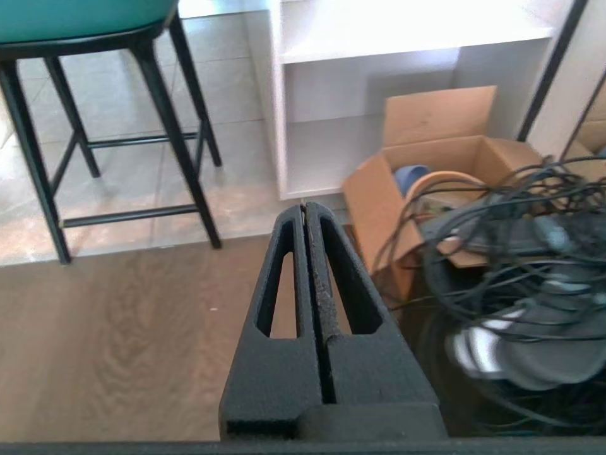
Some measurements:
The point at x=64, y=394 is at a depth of 78.0 centimeters.
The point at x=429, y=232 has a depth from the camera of 81.0 centimeters.
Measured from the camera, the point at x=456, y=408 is 60.7 centimeters away.
